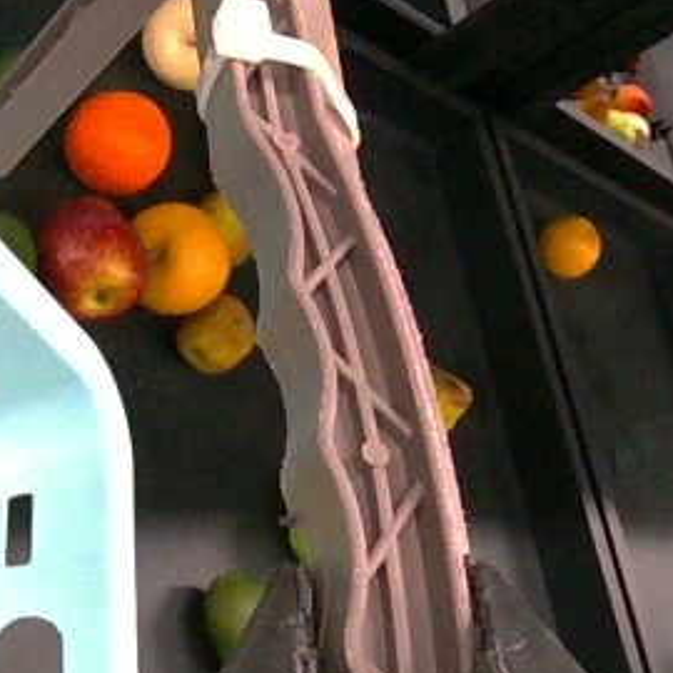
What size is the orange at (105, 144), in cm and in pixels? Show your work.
True span ≈ 7.6 cm
Opposite edges: (66, 144), (170, 144)
Span in the image = 170 - 66 = 104 px
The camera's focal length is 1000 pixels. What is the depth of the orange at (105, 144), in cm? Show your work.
Distance from the camera = focal length · true span / span in the image = 1000 · 7.6 / 104 = 73.1 cm
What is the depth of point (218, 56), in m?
0.123
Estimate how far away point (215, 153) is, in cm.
12.6
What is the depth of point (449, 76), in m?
1.141
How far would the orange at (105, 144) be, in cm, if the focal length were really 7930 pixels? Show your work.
Distance from the camera = focal length · true span / span in the image = 7930 · 7.6 / 104 = 579.5 cm
